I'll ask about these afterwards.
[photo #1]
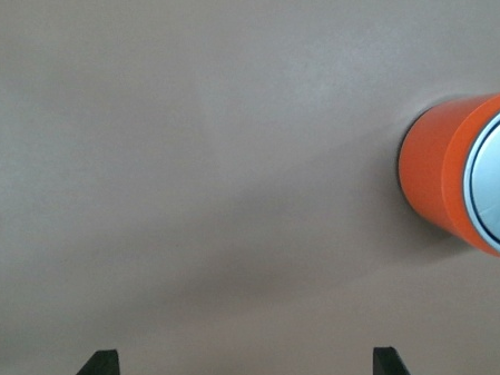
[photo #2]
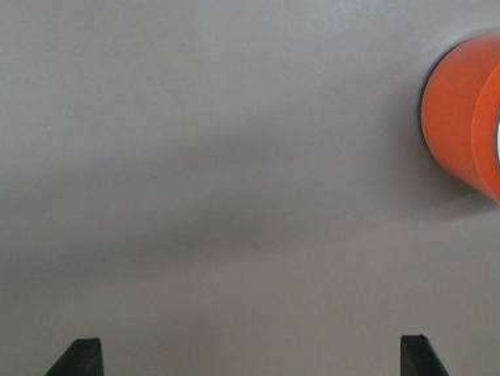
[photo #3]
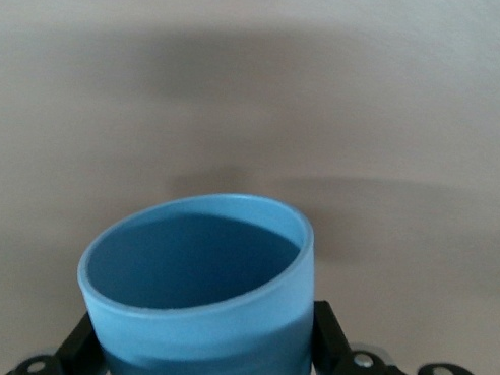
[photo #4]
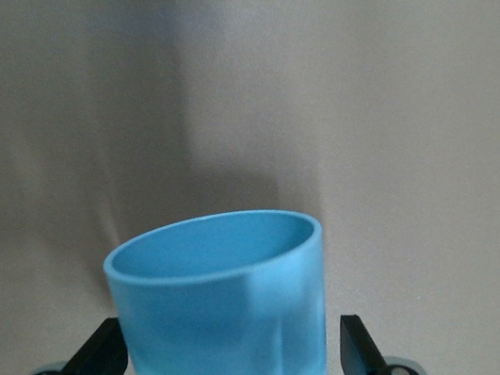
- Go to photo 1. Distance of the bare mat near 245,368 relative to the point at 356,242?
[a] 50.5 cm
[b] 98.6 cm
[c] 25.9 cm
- c
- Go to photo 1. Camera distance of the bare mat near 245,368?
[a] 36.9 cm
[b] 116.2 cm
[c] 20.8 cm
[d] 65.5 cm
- d
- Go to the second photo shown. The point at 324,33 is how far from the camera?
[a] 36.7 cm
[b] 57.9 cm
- b
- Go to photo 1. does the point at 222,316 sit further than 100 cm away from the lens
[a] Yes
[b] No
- b
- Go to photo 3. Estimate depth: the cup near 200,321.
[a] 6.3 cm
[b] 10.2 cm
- b
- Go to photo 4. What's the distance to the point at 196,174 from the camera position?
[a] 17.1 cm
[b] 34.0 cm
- a
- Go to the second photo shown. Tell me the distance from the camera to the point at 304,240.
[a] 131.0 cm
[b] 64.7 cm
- b
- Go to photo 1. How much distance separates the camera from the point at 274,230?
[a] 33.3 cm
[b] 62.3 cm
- b
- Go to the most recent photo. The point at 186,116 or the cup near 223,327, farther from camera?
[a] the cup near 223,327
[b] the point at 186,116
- b
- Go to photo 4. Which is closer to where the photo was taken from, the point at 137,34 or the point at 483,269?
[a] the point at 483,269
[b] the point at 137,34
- b
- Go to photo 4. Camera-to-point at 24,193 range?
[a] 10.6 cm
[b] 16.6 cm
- b
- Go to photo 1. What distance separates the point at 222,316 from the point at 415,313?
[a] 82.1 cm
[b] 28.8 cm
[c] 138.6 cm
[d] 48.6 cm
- b
